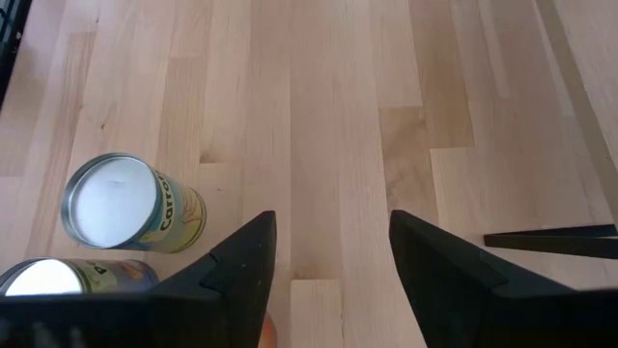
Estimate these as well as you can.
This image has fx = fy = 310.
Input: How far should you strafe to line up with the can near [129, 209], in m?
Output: left 0.134 m
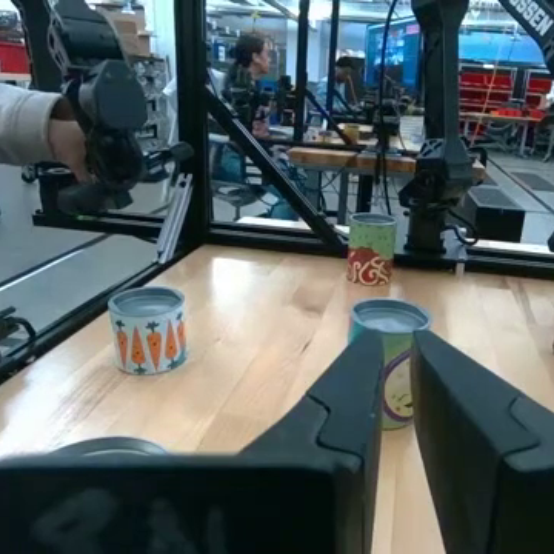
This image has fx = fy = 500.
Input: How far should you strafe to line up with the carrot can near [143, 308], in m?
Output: left 0.196 m
